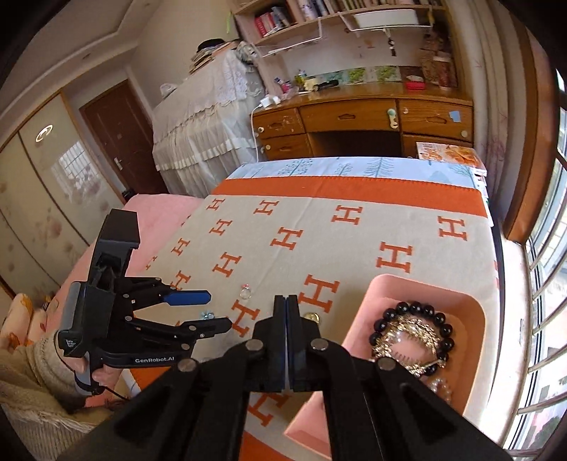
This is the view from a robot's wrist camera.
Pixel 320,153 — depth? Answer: Approximately 114.2 centimeters.
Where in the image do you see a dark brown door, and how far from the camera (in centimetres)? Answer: 120,141, 224.0 centimeters
